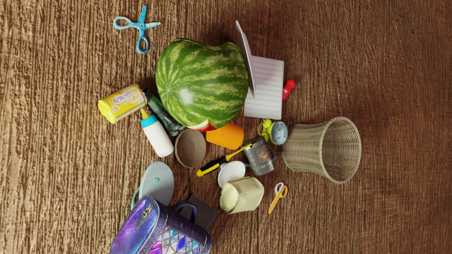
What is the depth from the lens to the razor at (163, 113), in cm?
89.2
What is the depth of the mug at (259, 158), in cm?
108.4
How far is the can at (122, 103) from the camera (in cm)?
82.8
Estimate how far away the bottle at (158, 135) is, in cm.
88.5
